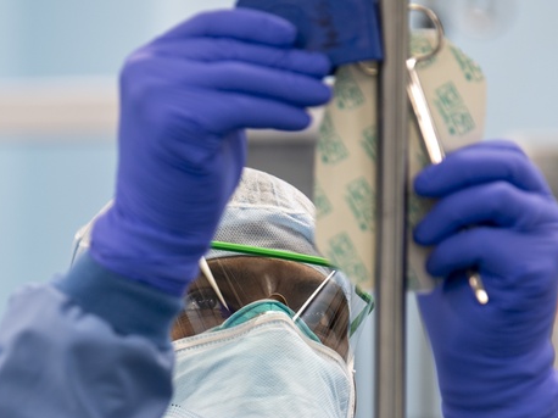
| range to the blue nitrile glove seen at 517,307 (metres) | 1.22 |
| the blue nitrile glove seen at 517,307 to the clear safety goggles seen at 273,293 dist (metres) | 0.27 |
| depth reading for the spot at pixel 331,384 (metres) | 1.44 |
| measured depth of the clear safety goggles seen at 273,293 (metres) | 1.45 |
| viewer distance to the spot at pixel 345,43 (metres) | 1.19 |
